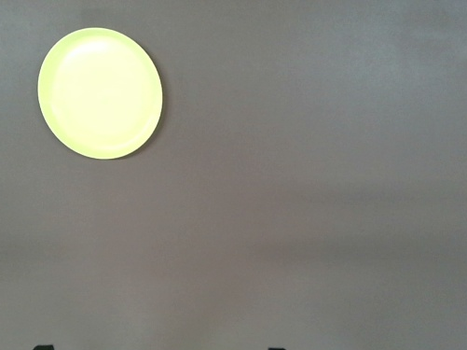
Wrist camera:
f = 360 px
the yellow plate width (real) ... 186 mm
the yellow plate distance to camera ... 545 mm
